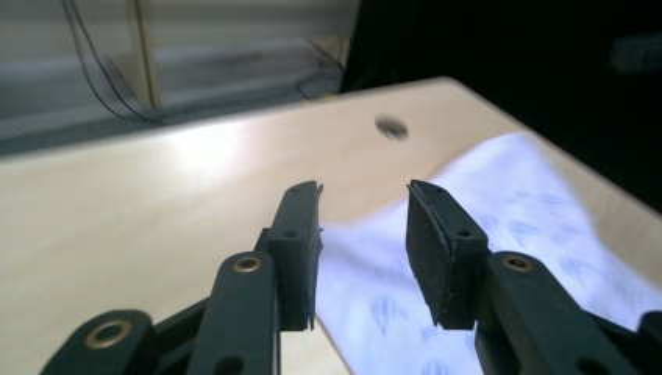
> Estimate how far from the lens the spot at pixel [105, 96] is. Tell me briefly.
About 140.5 cm from the camera.
> Compare the spot at pixel [544, 174] with the spot at pixel [144, 258]: which one is closer to the camera? Tell me briefly.
Looks like the spot at pixel [144, 258].
> How much distance separates the camera from the spot at pixel [141, 188]? Tell me briefly.
Roughly 30.1 cm.
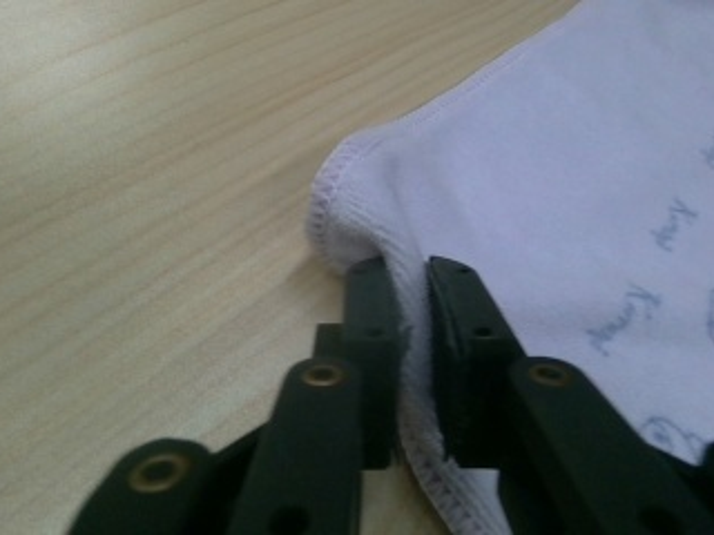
> Estimate how far from the lens the spot at pixel [686, 54] is. Tell me briefly.
About 21.4 cm from the camera.
> Compare the spot at pixel [509, 130] with the spot at pixel [224, 395]: which one is closer to the camera? Tell me briefly.
Looks like the spot at pixel [224, 395].
> How much distance separates the camera from the spot at pixel [248, 134]? Tell me briefly.
Roughly 13.7 cm.
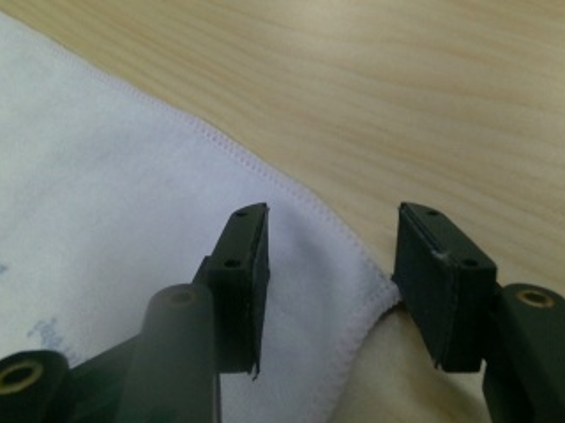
> Estimate how far from the lens the spot at pixel [318, 85] is. Tell me briefly.
About 15.2 cm from the camera.
> Compare the spot at pixel [82, 177] with the spot at pixel [408, 259]: which one is closer to the camera? Tell me briefly.
Looks like the spot at pixel [408, 259].
> How much distance separates the camera from the spot at pixel [263, 397]? Tell me briefly.
Roughly 8.3 cm.
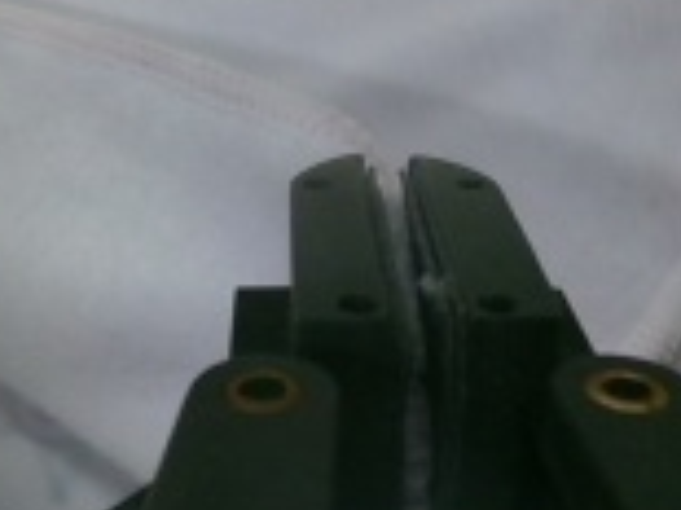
> Estimate how far from the lens the spot at pixel [103, 463] is. Tell me briefly.
About 16.6 cm from the camera.
> Compare the spot at pixel [318, 6] with the spot at pixel [120, 305]: which one is closer to the camera? Tell me briefly.
Looks like the spot at pixel [120, 305].
> How much distance separates the camera from the spot at pixel [318, 72]? Tell me briefly.
Roughly 19.3 cm.
